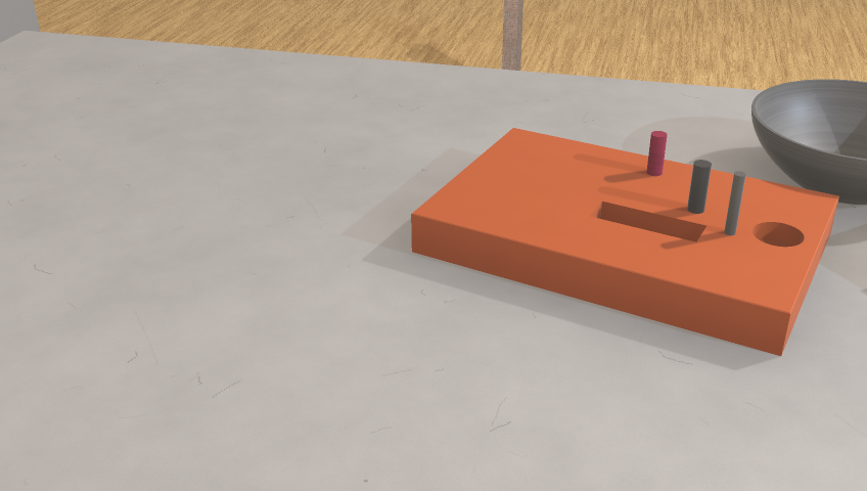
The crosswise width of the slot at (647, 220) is 2.0 cm.
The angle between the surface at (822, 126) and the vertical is 43 deg.
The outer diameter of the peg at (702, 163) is 0.9 cm.
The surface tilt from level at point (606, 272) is 90 deg.
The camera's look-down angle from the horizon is 31 deg.
